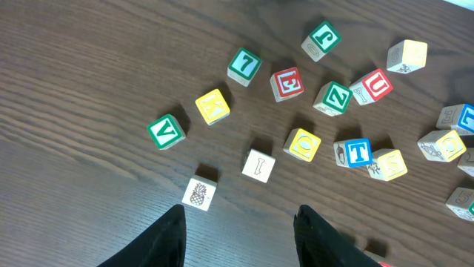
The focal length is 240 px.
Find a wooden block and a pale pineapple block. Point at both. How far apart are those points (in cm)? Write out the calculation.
Wooden block: pixel (407, 53), depth ≈ 28.9 cm
Pale pineapple block: pixel (200, 192), depth ≈ 26.6 cm
Difference in the image plane ≈ 29.6 cm
Depth difference = 28.9 - 26.6 = 2.3 cm
Straight-line distance = sqrt(difference in the image plane^2 + depth difference^2) = sqrt(29.6^2 + 2.3^2) = 29.7 cm
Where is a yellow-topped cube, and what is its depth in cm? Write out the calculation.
Position in the image: (211, 104)
Edges: (205, 94), (220, 119)
Size in the image = sqrt((220 - 205)^2 + (119 - 94)^2) = 29 px
Actual size ≈ 3.3 cm
Distance = focal length * actual size / size in the image = 240 * 3.3 / 29 = 27.3 cm
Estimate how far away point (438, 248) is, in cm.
31.2
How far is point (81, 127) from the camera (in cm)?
29.1
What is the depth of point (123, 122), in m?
0.294
